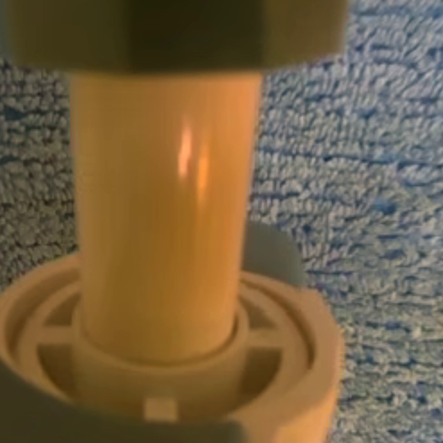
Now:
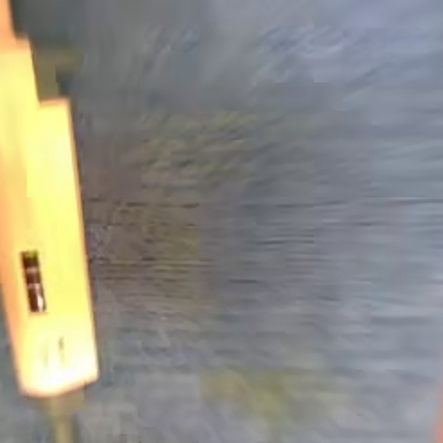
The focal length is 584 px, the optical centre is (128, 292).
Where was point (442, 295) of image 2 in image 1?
out of view
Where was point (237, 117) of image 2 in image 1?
out of view
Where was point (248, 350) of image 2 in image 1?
out of view
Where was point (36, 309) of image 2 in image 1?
out of view
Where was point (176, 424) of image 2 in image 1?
out of view
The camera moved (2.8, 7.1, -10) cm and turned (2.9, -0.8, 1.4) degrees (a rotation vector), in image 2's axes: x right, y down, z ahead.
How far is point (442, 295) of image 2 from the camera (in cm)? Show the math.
Match in image 1: out of view, so can't triangulate
Depth ≈ 21.9 cm
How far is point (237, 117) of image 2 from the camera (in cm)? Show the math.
Match in image 1: out of view, so can't triangulate
Depth ≈ 20.3 cm
